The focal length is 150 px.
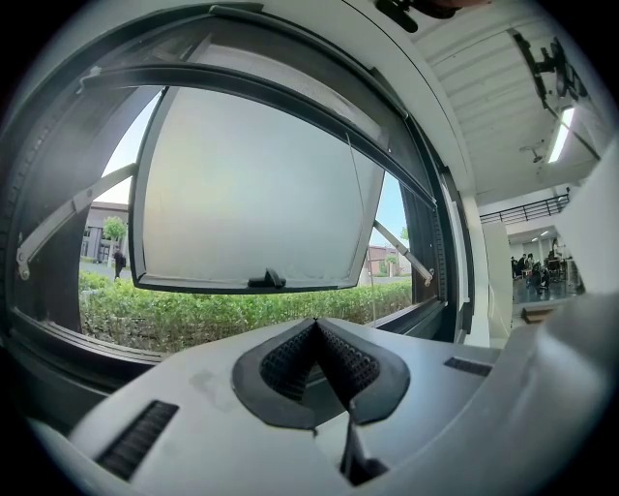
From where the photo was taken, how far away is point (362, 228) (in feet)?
1.928

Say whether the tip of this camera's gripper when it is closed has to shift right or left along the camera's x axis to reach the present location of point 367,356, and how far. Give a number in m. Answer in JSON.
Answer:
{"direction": "right", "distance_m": 0.018}

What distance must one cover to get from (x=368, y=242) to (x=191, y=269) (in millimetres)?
617

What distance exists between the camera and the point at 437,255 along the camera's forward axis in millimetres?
349

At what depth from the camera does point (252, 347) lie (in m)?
0.065

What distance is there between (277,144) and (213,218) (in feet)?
0.884

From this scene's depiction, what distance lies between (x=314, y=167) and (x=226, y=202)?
11.29 inches

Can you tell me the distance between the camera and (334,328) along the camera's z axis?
0.291 ft

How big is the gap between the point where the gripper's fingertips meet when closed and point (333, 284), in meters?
0.464

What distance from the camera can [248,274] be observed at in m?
0.407

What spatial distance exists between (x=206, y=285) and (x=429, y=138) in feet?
7.126

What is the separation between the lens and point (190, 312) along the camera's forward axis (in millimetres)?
773

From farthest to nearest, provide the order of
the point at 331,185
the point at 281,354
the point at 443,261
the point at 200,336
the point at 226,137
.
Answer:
the point at 200,336, the point at 331,185, the point at 443,261, the point at 226,137, the point at 281,354

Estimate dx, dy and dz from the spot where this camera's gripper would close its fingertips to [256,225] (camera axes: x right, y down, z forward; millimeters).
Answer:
(-166, -116, 284)

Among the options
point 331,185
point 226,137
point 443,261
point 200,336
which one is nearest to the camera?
point 226,137

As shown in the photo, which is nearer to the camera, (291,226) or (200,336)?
(291,226)

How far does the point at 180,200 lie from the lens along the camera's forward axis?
0.280 metres

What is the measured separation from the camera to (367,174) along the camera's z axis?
540mm

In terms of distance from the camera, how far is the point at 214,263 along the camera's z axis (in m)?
0.355

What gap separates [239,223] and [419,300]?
1.966ft

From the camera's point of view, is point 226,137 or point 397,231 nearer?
point 226,137

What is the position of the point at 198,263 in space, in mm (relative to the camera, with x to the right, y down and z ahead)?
(-307, 41, 334)

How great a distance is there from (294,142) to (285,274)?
1.359 ft

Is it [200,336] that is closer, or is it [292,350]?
[292,350]

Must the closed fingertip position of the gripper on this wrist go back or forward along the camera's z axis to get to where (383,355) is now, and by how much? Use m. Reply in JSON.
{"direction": "back", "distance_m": 0.055}

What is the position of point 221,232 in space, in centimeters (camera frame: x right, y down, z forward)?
(-24.4, -3.9, 35.0)

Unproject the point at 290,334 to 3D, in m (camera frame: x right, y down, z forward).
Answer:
(-0.014, 0.054, 0.082)
